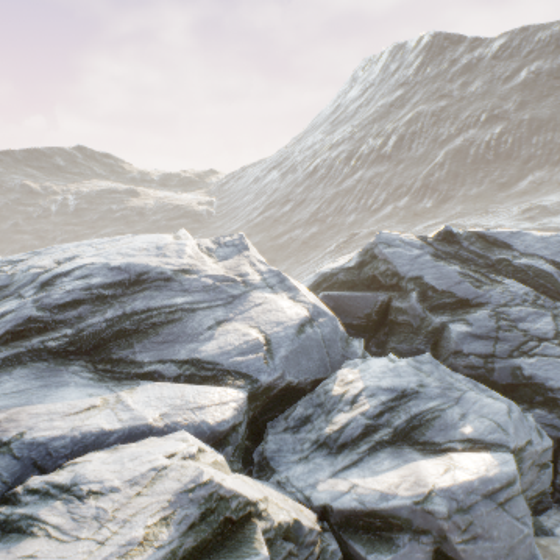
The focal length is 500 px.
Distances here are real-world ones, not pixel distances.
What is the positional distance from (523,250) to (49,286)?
18.3 m

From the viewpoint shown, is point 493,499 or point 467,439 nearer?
point 493,499

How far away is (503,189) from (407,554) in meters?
76.4

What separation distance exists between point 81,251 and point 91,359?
7.13 meters

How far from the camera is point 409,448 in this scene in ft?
43.2

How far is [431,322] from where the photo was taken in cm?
1931

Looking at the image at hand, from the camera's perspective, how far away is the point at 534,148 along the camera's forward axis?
8127 centimetres

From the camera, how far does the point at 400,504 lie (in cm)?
1100

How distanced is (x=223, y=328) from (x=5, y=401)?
683 cm

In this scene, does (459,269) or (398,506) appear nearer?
(398,506)

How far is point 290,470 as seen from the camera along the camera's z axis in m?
13.0

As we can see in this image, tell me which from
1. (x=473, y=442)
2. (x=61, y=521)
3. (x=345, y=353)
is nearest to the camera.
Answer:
(x=61, y=521)

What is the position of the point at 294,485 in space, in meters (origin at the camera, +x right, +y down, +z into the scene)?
(0.24, 4.92, 12.36)

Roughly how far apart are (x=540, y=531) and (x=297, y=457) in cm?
608

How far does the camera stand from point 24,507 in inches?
349

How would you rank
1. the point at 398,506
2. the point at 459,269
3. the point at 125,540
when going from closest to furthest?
the point at 125,540, the point at 398,506, the point at 459,269

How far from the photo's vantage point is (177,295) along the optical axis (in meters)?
17.4

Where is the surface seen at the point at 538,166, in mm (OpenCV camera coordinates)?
(36756, -16710, 79038)

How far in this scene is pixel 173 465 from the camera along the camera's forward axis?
29.5 feet

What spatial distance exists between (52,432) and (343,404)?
782 centimetres

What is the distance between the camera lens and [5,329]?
14962mm

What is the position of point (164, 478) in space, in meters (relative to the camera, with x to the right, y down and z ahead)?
(-2.07, 3.49, 8.71)

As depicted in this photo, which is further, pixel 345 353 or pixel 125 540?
pixel 345 353
